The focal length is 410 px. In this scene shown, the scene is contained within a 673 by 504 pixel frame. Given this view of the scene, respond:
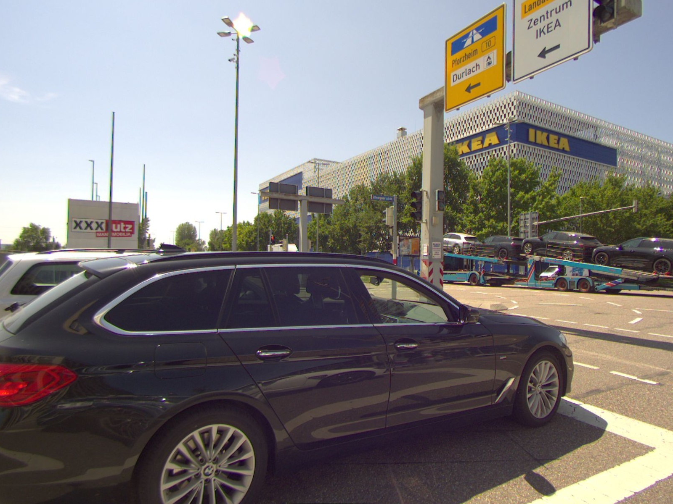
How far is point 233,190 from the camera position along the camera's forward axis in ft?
76.0

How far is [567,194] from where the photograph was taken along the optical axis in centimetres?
5634

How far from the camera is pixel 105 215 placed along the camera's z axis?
33.1m

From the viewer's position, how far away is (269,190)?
27.2 metres

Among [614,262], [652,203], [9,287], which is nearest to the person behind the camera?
[9,287]

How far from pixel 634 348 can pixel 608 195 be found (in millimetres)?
53436

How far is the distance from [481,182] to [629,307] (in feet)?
143

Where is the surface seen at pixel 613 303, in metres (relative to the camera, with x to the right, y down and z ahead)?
(9.39, 1.68, 14.17)

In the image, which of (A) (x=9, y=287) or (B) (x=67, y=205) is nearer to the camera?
(A) (x=9, y=287)

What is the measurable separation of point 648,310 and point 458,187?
51.5 metres

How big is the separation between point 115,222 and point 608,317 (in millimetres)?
33890

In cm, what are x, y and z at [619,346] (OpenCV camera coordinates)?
(471, 151, 693)

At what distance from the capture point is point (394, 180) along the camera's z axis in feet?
247

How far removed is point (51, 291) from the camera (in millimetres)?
2074

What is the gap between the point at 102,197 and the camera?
32.9 m

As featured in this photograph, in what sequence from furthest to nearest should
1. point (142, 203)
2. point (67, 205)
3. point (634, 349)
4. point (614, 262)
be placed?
point (142, 203), point (67, 205), point (614, 262), point (634, 349)

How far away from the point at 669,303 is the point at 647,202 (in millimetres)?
52408

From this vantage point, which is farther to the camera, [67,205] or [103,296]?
[67,205]

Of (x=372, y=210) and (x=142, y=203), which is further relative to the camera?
(x=372, y=210)

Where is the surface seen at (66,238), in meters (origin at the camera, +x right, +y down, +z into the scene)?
(-20.93, -1.03, 31.89)

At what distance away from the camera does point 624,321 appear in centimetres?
990

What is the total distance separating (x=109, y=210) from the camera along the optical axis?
33138 millimetres

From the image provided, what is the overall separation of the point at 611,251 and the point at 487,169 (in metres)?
38.1
